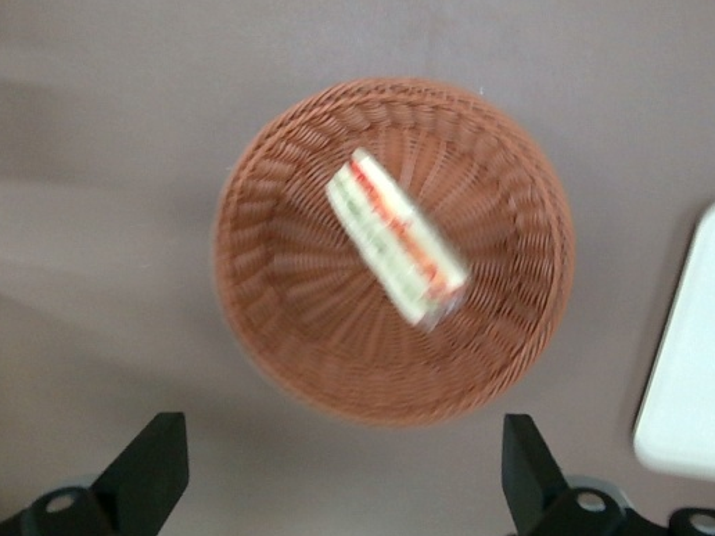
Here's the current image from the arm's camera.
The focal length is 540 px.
Input: Give the depth of the point at x=308, y=431 relative to the camera. [meters]
Output: about 0.547 m
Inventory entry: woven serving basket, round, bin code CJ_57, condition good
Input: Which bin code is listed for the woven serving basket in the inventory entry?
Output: The listed bin code is CJ_57.
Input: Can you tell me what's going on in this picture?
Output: A wrapped sandwich sits in a round woven basket on a grey surface, with two black gripper fingers at the bottom and part of a white object at the right edge.
Input: What distance separates the sandwich near x=396, y=237 from the point at x=191, y=263? [meters]
Output: about 0.221 m
Input: From where this photo was taken, how far away is the point at x=687, y=463? [meters]
Output: about 0.518 m
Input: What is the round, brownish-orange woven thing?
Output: A wicker basket
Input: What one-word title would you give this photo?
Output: Lunch
Input: How far off is the basket near x=266, y=255 from whoever took this picture? [meters]
Output: about 0.483 m
